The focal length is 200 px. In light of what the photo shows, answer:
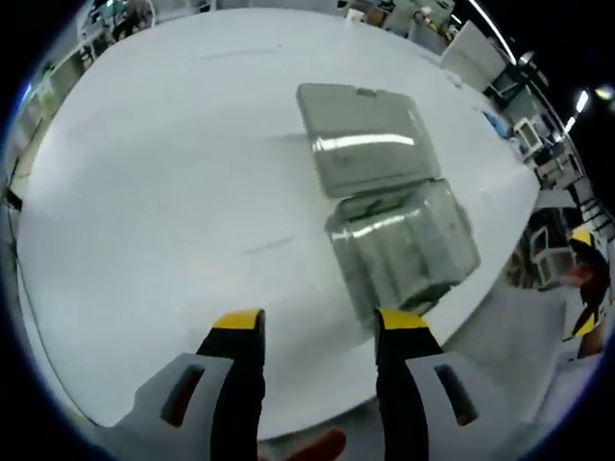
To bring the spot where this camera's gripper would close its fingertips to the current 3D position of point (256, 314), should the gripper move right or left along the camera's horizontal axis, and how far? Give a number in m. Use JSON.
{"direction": "left", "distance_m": 0.029}

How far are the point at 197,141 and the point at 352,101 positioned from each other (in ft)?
0.591

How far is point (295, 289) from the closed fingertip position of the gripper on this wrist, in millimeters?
52

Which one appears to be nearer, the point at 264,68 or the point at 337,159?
the point at 337,159

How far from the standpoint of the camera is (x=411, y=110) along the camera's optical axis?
22.0cm

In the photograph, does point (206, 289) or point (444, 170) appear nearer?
point (206, 289)

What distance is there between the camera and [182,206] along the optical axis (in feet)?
0.556

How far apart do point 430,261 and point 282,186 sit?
0.597 ft

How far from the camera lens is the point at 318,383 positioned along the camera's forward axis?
14.6cm

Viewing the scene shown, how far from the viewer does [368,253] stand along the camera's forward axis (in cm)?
20.4

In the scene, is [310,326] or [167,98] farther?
[167,98]

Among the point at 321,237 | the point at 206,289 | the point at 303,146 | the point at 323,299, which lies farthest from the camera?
the point at 303,146

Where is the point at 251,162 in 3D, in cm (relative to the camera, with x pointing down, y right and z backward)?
(-6.5, -6.9, -20.5)

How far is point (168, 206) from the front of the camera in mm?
166

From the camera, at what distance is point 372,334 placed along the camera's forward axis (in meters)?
0.175

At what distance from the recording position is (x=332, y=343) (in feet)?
0.538

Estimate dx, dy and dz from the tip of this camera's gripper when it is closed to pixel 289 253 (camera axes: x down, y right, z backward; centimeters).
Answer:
(-2.3, -2.1, -6.0)

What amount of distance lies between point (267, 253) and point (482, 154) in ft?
1.958

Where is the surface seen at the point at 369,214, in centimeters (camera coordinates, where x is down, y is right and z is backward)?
(-0.9, 5.8, -21.8)

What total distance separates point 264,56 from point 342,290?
1.399 feet

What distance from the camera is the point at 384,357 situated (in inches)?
2.70

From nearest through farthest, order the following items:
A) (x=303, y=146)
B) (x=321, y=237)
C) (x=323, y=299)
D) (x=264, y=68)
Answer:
1. (x=323, y=299)
2. (x=321, y=237)
3. (x=303, y=146)
4. (x=264, y=68)

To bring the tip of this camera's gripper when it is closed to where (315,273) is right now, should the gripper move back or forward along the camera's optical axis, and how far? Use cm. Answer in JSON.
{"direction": "forward", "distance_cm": 5.9}

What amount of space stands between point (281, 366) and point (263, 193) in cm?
16.4

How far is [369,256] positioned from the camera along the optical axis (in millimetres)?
203

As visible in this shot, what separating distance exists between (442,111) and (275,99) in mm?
437

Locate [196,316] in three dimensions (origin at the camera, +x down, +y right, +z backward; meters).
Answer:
(0.081, -0.103, -0.141)
